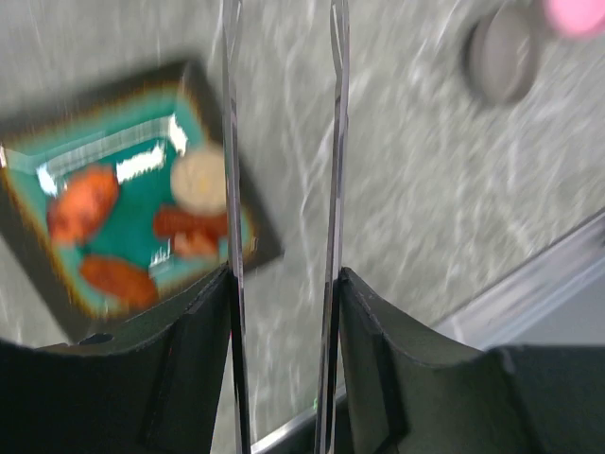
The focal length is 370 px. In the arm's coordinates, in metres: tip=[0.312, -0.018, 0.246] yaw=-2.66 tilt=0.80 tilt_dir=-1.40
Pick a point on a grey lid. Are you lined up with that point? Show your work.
Grey lid: at (505, 47)
Going straight down, the gripper lands at: (229, 221)
Offset right in the picture: about 0.322 m
Offset up in the picture: about 0.197 m
Picture right, in the arm's axes = (cos(yaw), sin(yaw)) = (cos(-2.66), sin(-2.66)) = (-0.886, -0.463)
Picture up, in the arm's axes = (-sin(yaw), cos(yaw)) = (0.463, -0.886)
Move = offset right * picture right + offset up * picture up = 0.322 * (-0.886, -0.463) + 0.197 * (0.463, -0.886) = (-0.194, -0.324) m
Target = tip + move = (0.312, -0.018) + (-0.194, -0.324) = (0.118, -0.342) m
Length of the move = sqrt((-0.194)^2 + (-0.324)^2) = 0.378 m
Lined up (within 0.02 m)? 0.378 >= 0.02, so no
